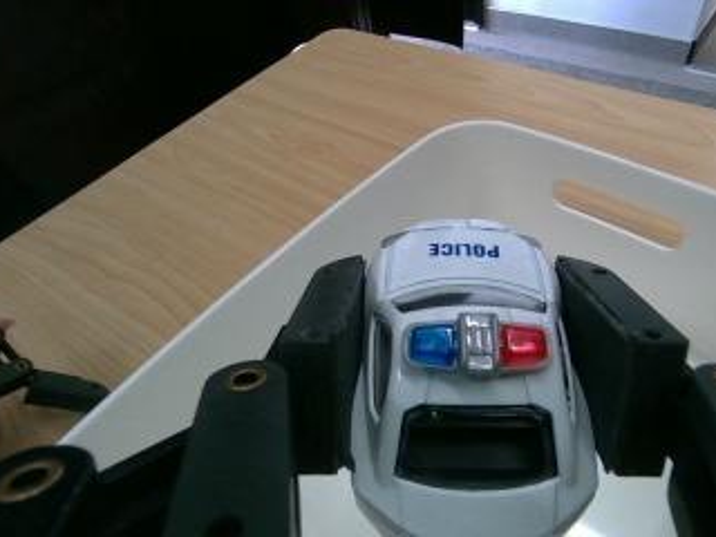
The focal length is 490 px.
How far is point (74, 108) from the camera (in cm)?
105.6
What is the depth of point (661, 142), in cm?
38.6
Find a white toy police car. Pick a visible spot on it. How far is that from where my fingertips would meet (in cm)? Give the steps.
Where the fingertips would meet: pixel (455, 296), depth ≈ 11.2 cm
White toy police car: pixel (473, 446), depth ≈ 7.6 cm
Ahead = object depth - fingertip depth = 7.6 - 11.2 = -3.6 cm
Right of the fingertips ≈ 0.0 cm
Down from the fingertips ≈ 2.1 cm
Straight-line distance = √(ahead² + right² + down²) = √((-3.6)² + 0.0² + 2.1²) = 4.2 cm
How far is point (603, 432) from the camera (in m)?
0.079
